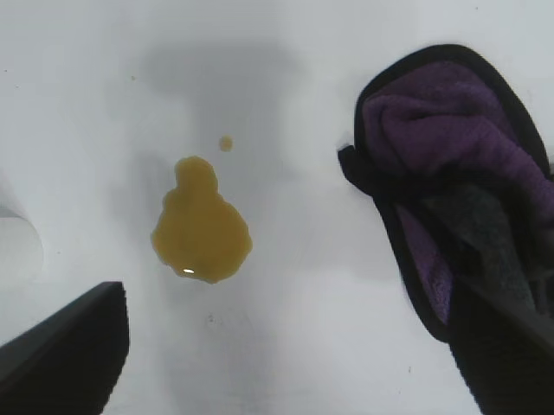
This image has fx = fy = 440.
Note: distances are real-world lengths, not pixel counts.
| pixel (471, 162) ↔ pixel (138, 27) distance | 218mm |
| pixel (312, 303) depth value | 252mm |
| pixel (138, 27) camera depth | 286mm |
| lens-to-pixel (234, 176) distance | 266mm |
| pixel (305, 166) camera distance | 249mm |
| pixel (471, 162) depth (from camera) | 190mm |
